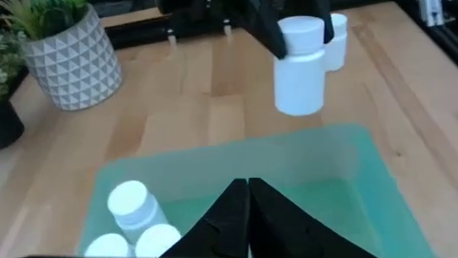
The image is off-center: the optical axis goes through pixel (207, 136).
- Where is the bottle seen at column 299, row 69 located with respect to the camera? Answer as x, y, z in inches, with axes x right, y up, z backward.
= (2.8, 2.1, -9.9)
